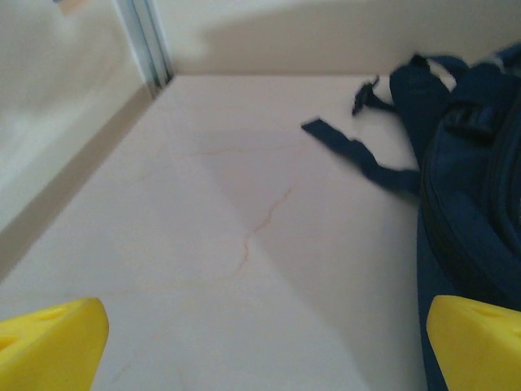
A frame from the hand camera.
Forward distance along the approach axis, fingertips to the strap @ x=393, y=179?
18.5 cm
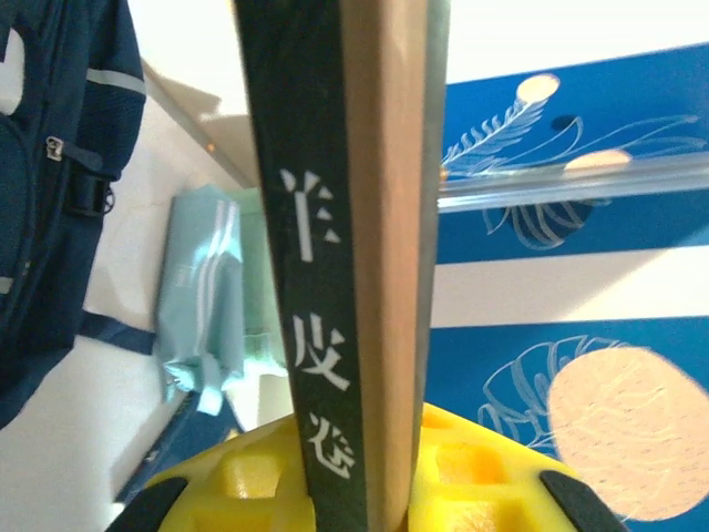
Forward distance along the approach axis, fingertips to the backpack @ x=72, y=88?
26.2 cm
